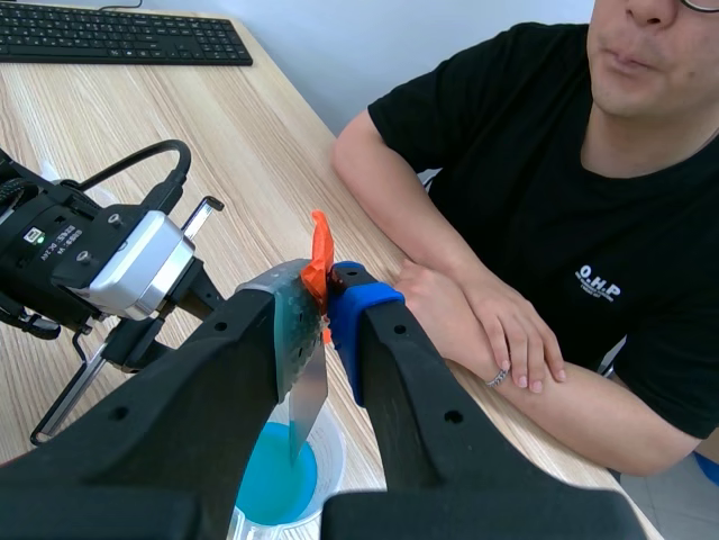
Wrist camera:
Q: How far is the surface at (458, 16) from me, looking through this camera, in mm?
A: 758
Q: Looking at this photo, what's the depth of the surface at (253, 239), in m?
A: 0.522
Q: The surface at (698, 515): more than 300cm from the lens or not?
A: No.
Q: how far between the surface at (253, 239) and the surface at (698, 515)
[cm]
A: 160.0
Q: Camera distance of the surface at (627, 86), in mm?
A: 383
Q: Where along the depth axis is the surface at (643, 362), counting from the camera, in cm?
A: 49.3
